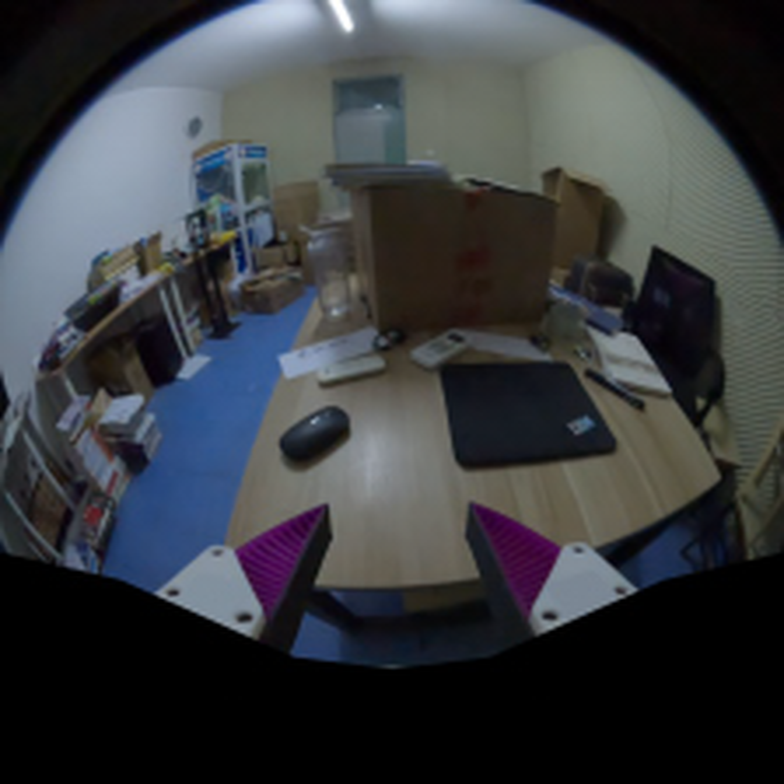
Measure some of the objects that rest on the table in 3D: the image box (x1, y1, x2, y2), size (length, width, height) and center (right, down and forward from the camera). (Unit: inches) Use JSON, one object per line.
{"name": "black computer mouse", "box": [280, 406, 350, 462], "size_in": [3.8, 1.6, 1.1], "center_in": [-4.0, 2.3, 15.5]}

